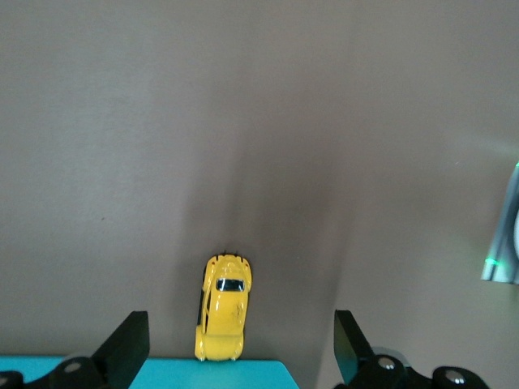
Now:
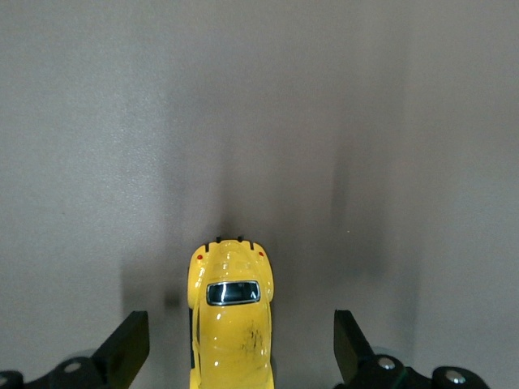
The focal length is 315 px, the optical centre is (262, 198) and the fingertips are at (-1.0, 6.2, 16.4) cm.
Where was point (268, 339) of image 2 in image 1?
[246, 310]
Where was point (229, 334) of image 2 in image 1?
[224, 308]
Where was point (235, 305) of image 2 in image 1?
[229, 292]
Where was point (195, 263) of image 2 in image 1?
[209, 266]
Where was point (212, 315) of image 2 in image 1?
[216, 296]
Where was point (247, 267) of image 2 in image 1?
[238, 272]
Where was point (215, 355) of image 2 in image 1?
[215, 319]
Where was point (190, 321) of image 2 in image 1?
[201, 298]
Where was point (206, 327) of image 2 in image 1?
[214, 300]
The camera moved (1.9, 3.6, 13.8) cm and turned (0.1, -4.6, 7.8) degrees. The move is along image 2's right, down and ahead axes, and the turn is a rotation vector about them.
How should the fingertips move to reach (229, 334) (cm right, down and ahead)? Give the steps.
In image 1: (224, 308)
Lens distortion: small
Without the rotation = (224, 308) rotated by (-0.1, 4.6, -7.8) degrees = (265, 311)
Shift in x = 265 - 229 = 36 px
Pixels from centre = 265 - 262 = 3 px
Depth = (focal length * move right - pixels from centre * move ahead) / shift = (315 * 1.9 - 3 * 13.8) / 36 = (598.5 - 41.4) / 36 = 557.1 / 36 = 15.5 cm
Right of the camera = (x - centre x) * depth / focal length = (229 - 262) * 15.5 / 315 = -1.6 cm
Down from the camera = (y - centre y) * depth / focal length = (334 - 198) * 15.5 / 315 = 6.7 cm
From the fingertips = (right, down, depth) - fingertips = (-1.6, 6.7, 15.5) - (-1.0, 6.2, 16.4) = (-0.6, 0.5, -0.9) cm
Between the fingers? yes
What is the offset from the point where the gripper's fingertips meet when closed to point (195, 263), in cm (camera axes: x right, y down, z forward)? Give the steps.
In image 1: (209, 266)
Lens distortion: small
Without the rotation = (209, 266) rotated by (-0.1, 4.6, -7.8) degrees = (244, 271)
Shift in x = 244 - 195 = 49 px
Pixels from centre = 244 - 262 = -18 px
Depth = (focal length * move right - pixels from centre * move ahead) / shift = (315 * 1.9 - (-18) * 13.8) / 49 = (598.5 - (-248.4)) / 49 = 846.9 / 49 = 17.3 cm
Right of the camera = (x - centre x) * depth / focal length = (195 - 262) * 17.3 / 315 = -3.7 cm
Down from the camera = (y - centre y) * depth / focal length = (263 - 198) * 17.3 / 315 = 3.6 cm
From the fingertips = (right, down, depth) - fingertips = (-3.7, 3.6, 17.3) - (-1.0, 6.2, 16.4) = (-2.7, -2.6, 0.9) cm
Between the fingers? no
